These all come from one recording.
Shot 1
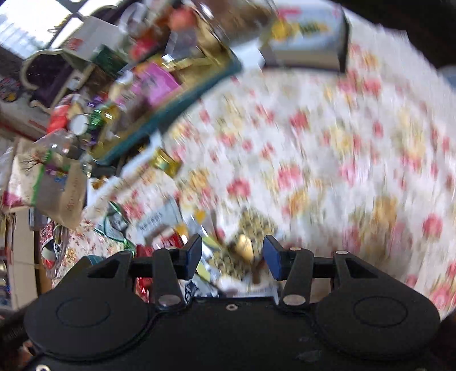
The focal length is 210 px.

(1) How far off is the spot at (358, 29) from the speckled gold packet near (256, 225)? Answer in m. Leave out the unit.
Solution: 0.332
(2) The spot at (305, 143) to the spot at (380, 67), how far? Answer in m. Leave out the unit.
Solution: 0.157
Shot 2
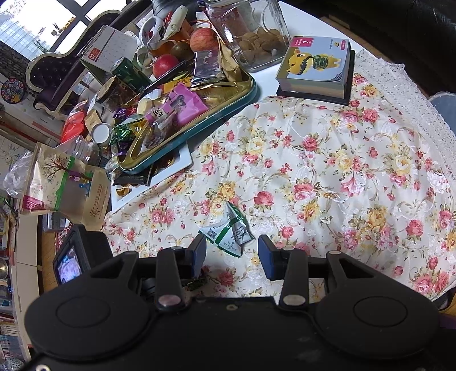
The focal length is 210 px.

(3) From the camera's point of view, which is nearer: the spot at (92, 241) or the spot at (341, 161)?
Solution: spot at (92, 241)
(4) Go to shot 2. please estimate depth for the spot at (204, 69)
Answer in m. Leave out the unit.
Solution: 0.349
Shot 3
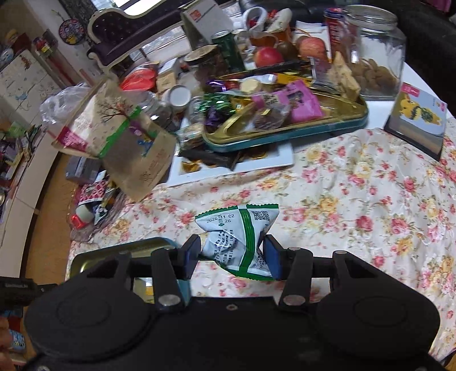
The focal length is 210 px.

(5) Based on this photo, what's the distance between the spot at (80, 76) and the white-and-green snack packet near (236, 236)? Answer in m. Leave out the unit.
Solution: 2.417
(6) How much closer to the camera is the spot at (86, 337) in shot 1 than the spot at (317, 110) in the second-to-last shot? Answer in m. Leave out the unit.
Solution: 0.260
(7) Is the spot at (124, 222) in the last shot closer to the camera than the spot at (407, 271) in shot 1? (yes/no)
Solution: no
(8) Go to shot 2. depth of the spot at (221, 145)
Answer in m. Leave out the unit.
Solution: 0.335
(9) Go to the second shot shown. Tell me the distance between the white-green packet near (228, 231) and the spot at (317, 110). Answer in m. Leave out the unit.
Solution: 0.219
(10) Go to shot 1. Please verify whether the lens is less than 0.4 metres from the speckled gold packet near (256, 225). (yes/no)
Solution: yes
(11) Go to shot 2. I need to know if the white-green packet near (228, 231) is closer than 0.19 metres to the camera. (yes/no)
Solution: no
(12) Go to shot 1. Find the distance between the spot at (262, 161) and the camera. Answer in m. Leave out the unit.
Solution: 0.231
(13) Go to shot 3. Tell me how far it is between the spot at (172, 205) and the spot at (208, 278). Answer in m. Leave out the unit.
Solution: 0.142
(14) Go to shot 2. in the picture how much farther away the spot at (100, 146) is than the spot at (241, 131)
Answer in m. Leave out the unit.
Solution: 0.133
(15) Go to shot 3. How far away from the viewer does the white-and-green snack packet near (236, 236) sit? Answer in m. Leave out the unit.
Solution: 0.130
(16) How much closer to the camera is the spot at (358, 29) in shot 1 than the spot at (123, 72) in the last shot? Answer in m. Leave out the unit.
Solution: 1.786
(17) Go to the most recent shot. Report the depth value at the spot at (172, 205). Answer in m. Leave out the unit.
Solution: 0.356
